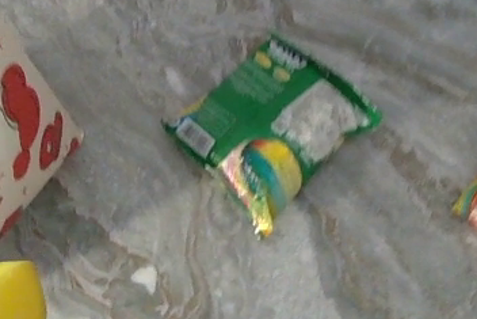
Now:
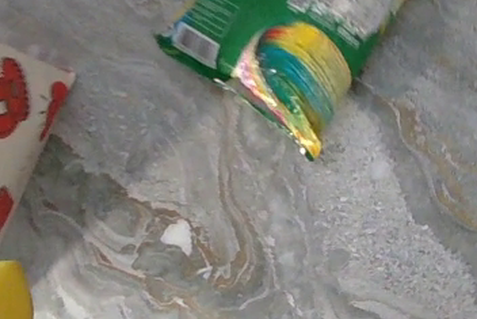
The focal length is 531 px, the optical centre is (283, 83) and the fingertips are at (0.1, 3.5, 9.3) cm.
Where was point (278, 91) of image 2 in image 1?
[252, 184]
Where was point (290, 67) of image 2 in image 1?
[265, 169]
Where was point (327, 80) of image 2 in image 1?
[286, 184]
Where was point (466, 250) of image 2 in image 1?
out of view
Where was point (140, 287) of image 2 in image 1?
[105, 313]
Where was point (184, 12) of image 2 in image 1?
[191, 111]
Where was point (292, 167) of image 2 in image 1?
[243, 241]
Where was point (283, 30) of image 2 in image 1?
[265, 143]
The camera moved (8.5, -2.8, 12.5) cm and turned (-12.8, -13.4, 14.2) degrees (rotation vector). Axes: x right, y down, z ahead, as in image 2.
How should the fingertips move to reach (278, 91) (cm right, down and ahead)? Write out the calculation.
Same point in image 1: (252, 184)
Lens distortion: small
Without the rotation = (252, 184) rotated by (12.8, 13.4, -14.2) degrees = (387, 55)
Shift in x = 387 - 278 = 109 px
Pixels from centre = 387 - 283 = 104 px
Depth = (focal length * move right - pixels from centre * move ahead) / shift = (531 * 8.5 - 104 * 12.5) / 109 = (4513.5 - 1300) / 109 = 3213.5 / 109 = 29.5 cm
Right of the camera = (x - centre x) * depth / focal length = (278 - 283) * 29.5 / 531 = -0.3 cm
Down from the camera = (y - centre y) * depth / focal length = (91 - 83) * 29.5 / 531 = 0.4 cm
Offset = (right, down, depth) - fingertips = (-0.3, 0.4, 29.5) - (0.1, 3.5, 9.3) = (-0.4, -3.1, 20.2) cm
Is that point where the fingertips would close? no
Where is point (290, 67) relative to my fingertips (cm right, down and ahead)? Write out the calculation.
Same point in image 1: (265, 169)
Lens distortion: small
Without the rotation = (265, 169) rotated by (12.8, 13.4, -14.2) degrees = (397, 37)
Shift in x = 397 - 290 = 107 px
Pixels from centre = 397 - 283 = 114 px
Depth = (focal length * move right - pixels from centre * move ahead) / shift = (531 * 8.5 - 114 * 12.5) / 107 = (4513.5 - 1425) / 107 = 3088.5 / 107 = 28.9 cm
Right of the camera = (x - centre x) * depth / focal length = (290 - 283) * 28.9 / 531 = 0.4 cm
Down from the camera = (y - centre y) * depth / focal length = (67 - 83) * 28.9 / 531 = -0.9 cm
Offset = (right, down, depth) - fingertips = (0.4, -0.9, 28.9) - (0.1, 3.5, 9.3) = (0.3, -4.4, 19.6) cm
Is that point where the fingertips would close? no
